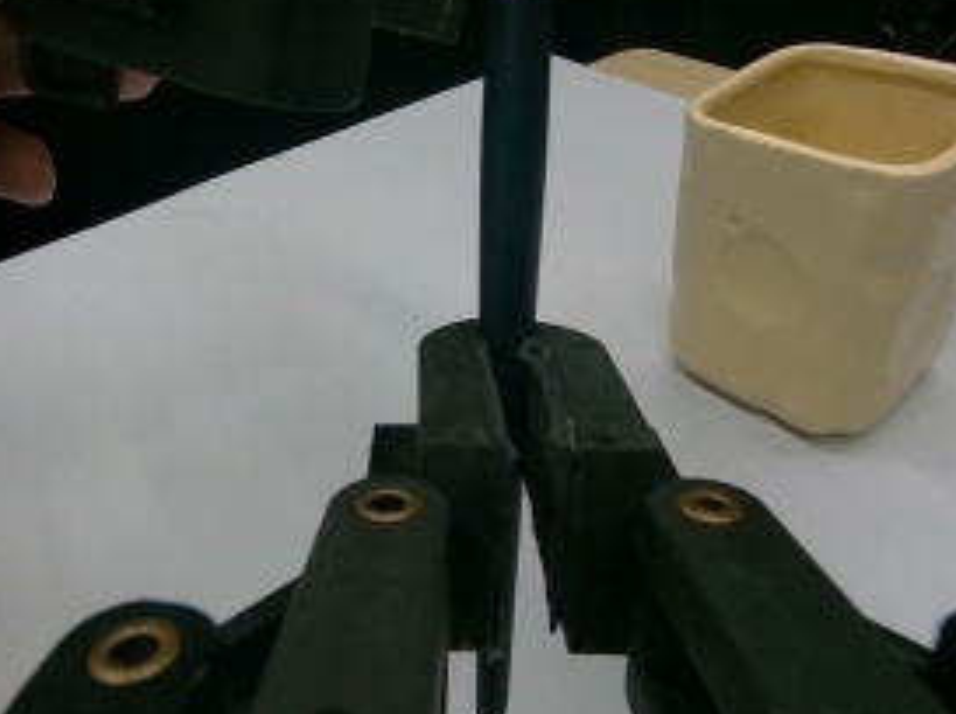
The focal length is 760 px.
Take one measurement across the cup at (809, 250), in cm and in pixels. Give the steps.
Actual size ≈ 12.8 cm
Opposite edges: (753, 405), (881, 53)
Size in pixels = √((881 - 753)² + (405 - 53)²) = 375 px
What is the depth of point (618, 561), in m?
0.072
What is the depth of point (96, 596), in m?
0.258
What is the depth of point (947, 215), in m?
0.211
